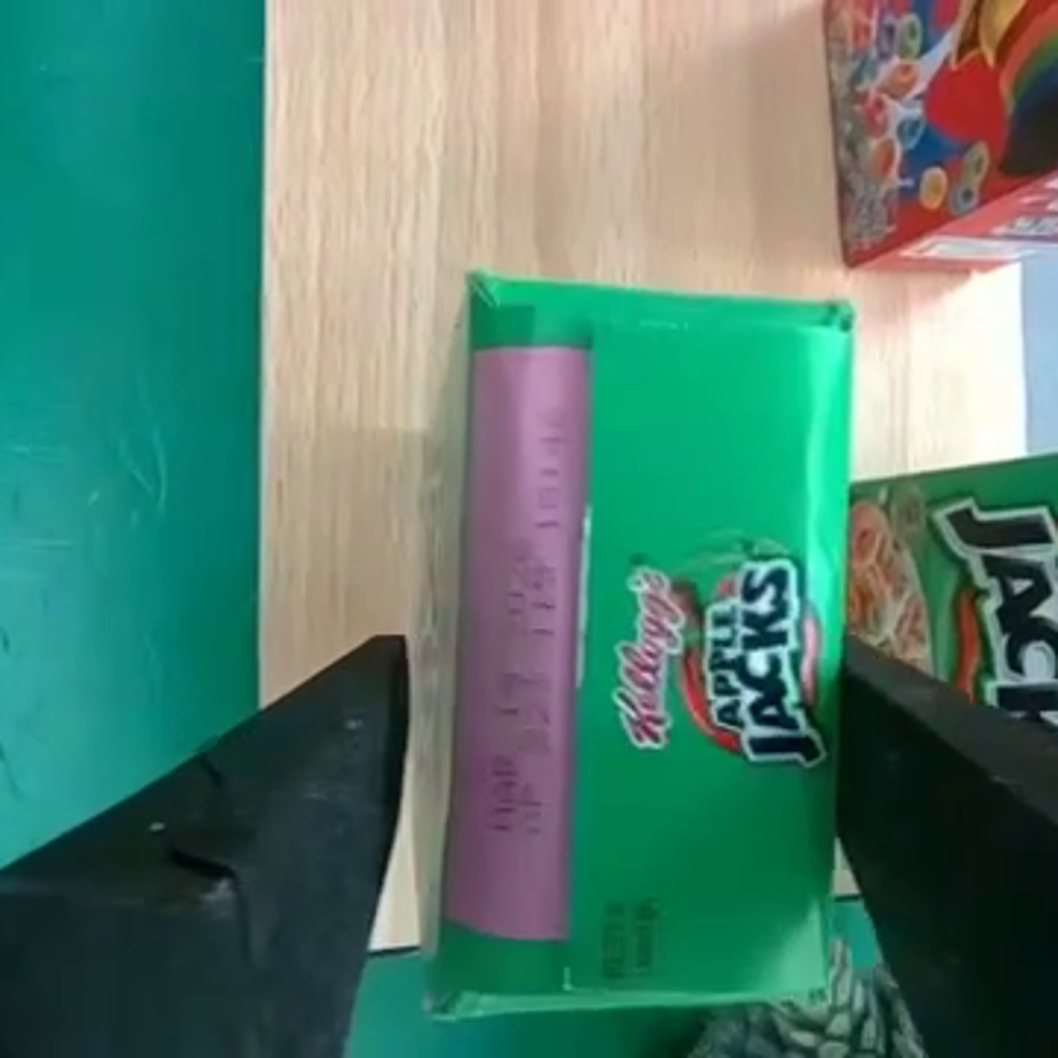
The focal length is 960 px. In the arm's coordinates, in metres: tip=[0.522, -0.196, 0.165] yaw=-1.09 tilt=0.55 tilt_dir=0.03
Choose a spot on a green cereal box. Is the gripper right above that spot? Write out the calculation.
Green cereal box: pixel (636, 648)
Where the gripper would land: (633, 685)
Gap right in the image ~ -0.008 m
Gap up in the image ~ 0.004 m
Image right, in the arm's axes = (cos(yaw), sin(yaw)) = (cos(-1.09), sin(-1.09)) = (0.462, -0.887)
Image up, in the arm's axes = (-sin(yaw), cos(yaw)) = (0.887, 0.462)
Move = gap right * image right + gap up * image up = -0.008 * (0.462, -0.887) + 0.004 * (0.887, 0.462) = (0.000, 0.009) m
Target = tip + move = (0.522, -0.196) + (0.000, 0.009) = (0.522, -0.187) m
Distance to move = sqrt(0.000**2 + 0.009**2) = 0.009 m
Lined up (within 0.02 m)? 0.009 < 0.02, so yes
